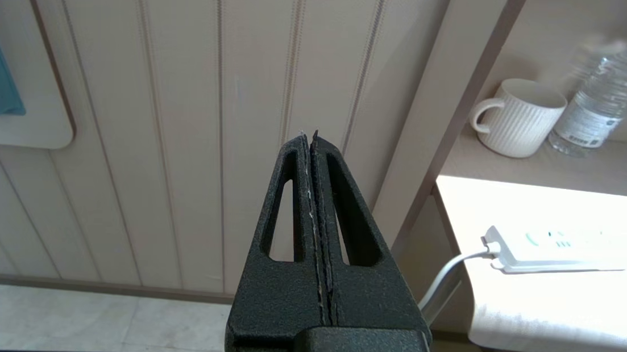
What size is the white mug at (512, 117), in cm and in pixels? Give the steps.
Physical span: about 12.2 cm
Edges: (491, 149), (536, 82)
Apparent span = sqrt((536 - 491)^2 + (149 - 82)^2) = 81 px
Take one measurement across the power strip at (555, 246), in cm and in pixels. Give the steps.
Physical span: about 4.8 cm
Edges: (555, 227), (555, 271)
Apparent span = 271 - 227 = 44 px
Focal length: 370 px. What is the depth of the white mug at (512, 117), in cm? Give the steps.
Depth = focal length * physical span / apparent span = 370 * 12.2 / 81 = 55.7 cm
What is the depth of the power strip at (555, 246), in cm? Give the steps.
Depth = focal length * physical span / apparent span = 370 * 4.8 / 44 = 40.4 cm
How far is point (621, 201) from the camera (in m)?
0.51
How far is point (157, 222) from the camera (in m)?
0.88
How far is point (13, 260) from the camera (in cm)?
101.7
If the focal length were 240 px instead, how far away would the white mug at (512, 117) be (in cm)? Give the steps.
Depth = focal length * physical span / apparent span = 240 * 12.2 / 81 = 36.1 cm
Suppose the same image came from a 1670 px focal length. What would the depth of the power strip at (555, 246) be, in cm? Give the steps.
Depth = focal length * physical span / apparent span = 1670 * 4.8 / 44 = 182.2 cm
